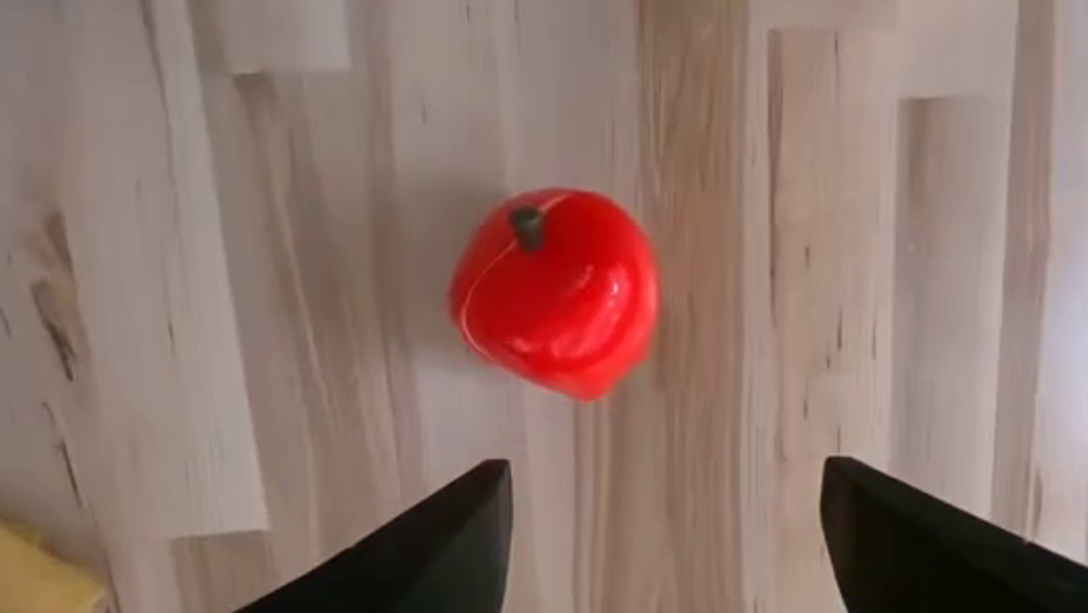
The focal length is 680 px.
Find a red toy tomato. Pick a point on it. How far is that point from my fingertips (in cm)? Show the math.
Where the fingertips would meet: at (675, 488), depth ≈ 10.9 cm
Red toy tomato: at (552, 295), depth ≈ 17.6 cm
Ahead = object depth − fingertip depth = 17.6 − 10.9 = 6.7 cm
Right of the fingertips ≈ -2.5 cm
Down from the fingertips ≈ -3.8 cm
Total distance = √(ahead² + right² + down²) = √(6.7² + (-2.5)² + (-3.8)²) = 8.1 cm
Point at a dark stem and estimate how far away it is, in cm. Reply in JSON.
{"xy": [525, 218], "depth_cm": 17.2}
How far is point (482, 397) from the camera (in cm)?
23.2
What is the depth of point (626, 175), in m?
0.226
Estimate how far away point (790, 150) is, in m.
0.232
